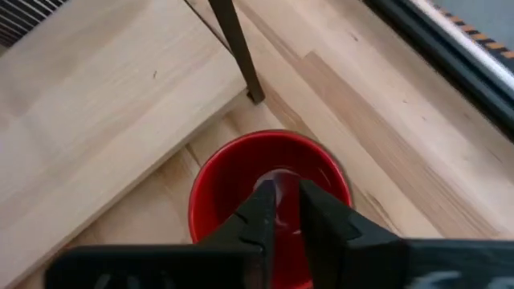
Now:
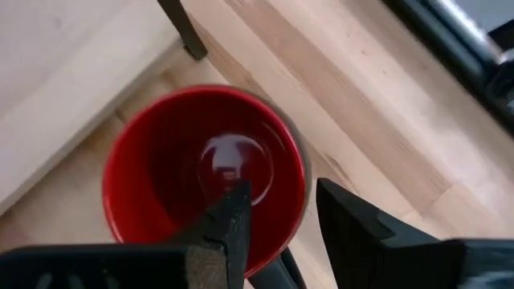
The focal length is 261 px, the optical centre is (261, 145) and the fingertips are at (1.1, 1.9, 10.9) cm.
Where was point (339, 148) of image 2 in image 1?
[379, 187]
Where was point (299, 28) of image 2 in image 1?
[347, 81]
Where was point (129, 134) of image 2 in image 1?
[206, 172]
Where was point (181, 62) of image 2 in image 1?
[242, 105]
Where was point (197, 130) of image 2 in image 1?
[256, 166]
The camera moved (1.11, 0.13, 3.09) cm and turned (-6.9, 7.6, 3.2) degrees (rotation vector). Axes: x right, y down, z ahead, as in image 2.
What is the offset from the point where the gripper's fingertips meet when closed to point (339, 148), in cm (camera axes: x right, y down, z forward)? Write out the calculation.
Match in image 1: (379, 187)
Lens distortion: small
Without the rotation = (379, 187) rotated by (6.9, -7.6, -3.2) degrees = (340, 149)
Parallax in x = 340 - 339 = 1 px, too small to triangulate
Estimated depth ≈ 21.6 cm
Right of the camera = (x - centre x) · depth / focal length = (339 - 261) · 21.6 / 261 = 6.5 cm
Down from the camera = (y - centre y) · depth / focal length = (148 - 145) · 21.6 / 261 = 0.2 cm
Offset = (right, down, depth) - fingertips = (6.5, 0.2, 21.6) - (1.1, 1.9, 10.9) = (5.4, -1.7, 10.7) cm
Is that point where the fingertips would close? no
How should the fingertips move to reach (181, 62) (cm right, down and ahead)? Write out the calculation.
Match in image 1: (242, 105)
Lens distortion: small
Without the rotation = (242, 105) rotated by (6.9, -7.6, -3.2) degrees = (202, 73)
Parallax in x = 202 - 181 = 21 px
Pixels from centre = 202 - 261 = -59 px
Depth = (focal length · move right - pixels from centre · move ahead) / parallax = (261 · 1.11 - (-59) · 3.09) / 21 = (289.71 - (-182.31)) / 21 = 472.02 / 21 = 22.5 cm
Right of the camera = (x - centre x) · depth / focal length = (181 - 261) · 22.5 / 261 = -6.9 cm
Down from the camera = (y - centre y) · depth / focal length = (62 - 145) · 22.5 / 261 = -7.2 cm
Offset = (right, down, depth) - fingertips = (-6.9, -7.2, 22.5) - (1.1, 1.9, 10.9) = (-8.0, -9.1, 11.6) cm
Is that point where the fingertips would close? no
